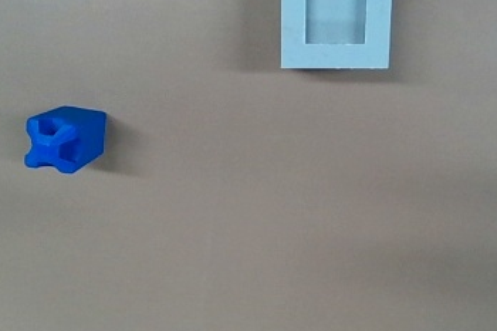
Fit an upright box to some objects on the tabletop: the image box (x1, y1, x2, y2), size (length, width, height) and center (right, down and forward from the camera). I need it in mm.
blue plastic block: [24, 107, 106, 173], [54, 48, 83], [-169, -28, 520] mm

